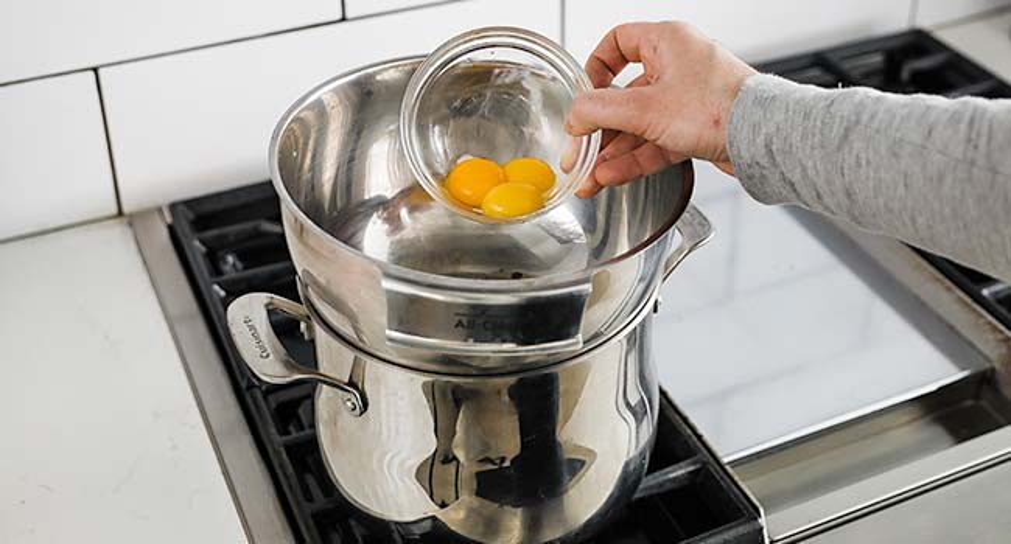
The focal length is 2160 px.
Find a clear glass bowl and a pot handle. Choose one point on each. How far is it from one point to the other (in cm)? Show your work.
Clear glass bowl: at (495, 112), depth ≈ 129.9 cm
Pot handle: at (272, 348), depth ≈ 115.0 cm
Difference across the image ≈ 18.1 cm
Depth difference = 129.9 − 115.0 = 14.9 cm
Total distance = √(difference across the image² + depth difference²) = √(18.1² + 14.9²) = 23.4 cm
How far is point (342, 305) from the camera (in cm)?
110.2
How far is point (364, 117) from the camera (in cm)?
127.0
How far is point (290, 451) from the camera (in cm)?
122.9
